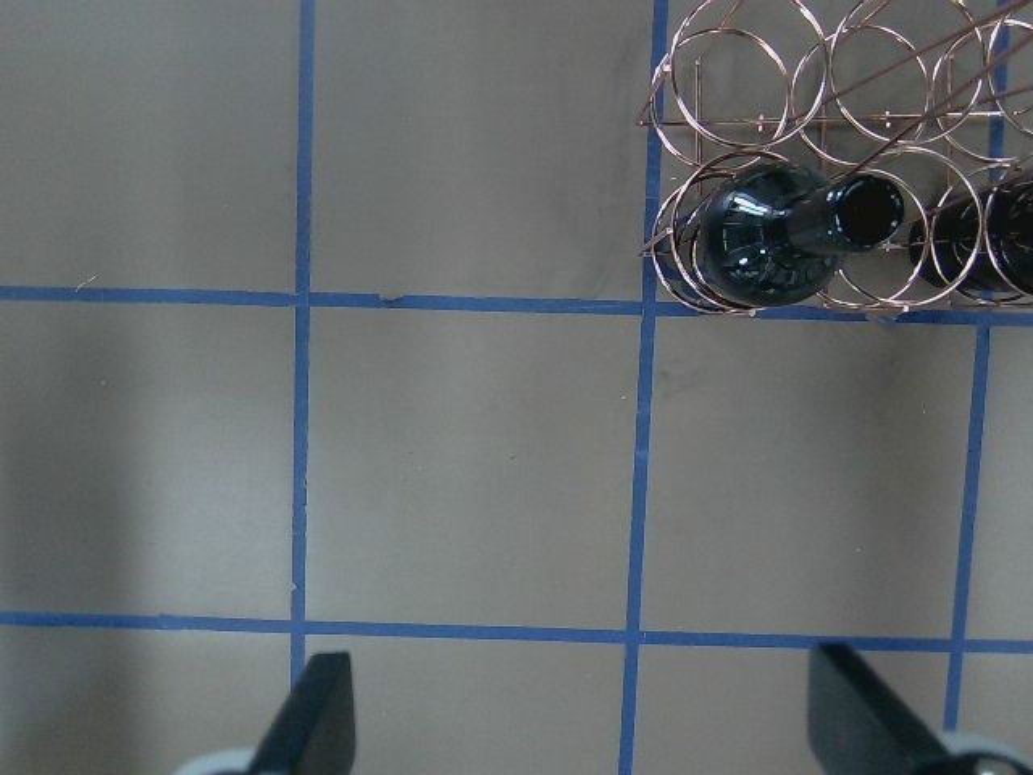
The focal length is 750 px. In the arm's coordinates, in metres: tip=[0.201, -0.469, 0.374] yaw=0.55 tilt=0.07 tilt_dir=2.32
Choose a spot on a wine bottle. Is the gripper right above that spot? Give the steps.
Wine bottle: at (772, 234)
Going straight down, the gripper lands at: (546, 455)
Error right in the image ~ 0.102 m
Error up in the image ~ 0.123 m
Image right, in the arm's axes = (cos(yaw), sin(yaw)) = (cos(0.55), sin(0.55)) = (0.853, 0.523)
Image up, in the arm's axes = (-sin(yaw), cos(yaw)) = (-0.523, 0.853)
Move = error right * image right + error up * image up = 0.102 * (0.853, 0.523) + 0.123 * (-0.523, 0.853) = (0.023, 0.158) m
Goal = tip + move = (0.201, -0.469) + (0.023, 0.158) = (0.224, -0.311) m
Distance to move = sqrt(0.023**2 + 0.158**2) = 0.160 m
Lined up (within 0.02 m)? 0.160 >= 0.02, so no
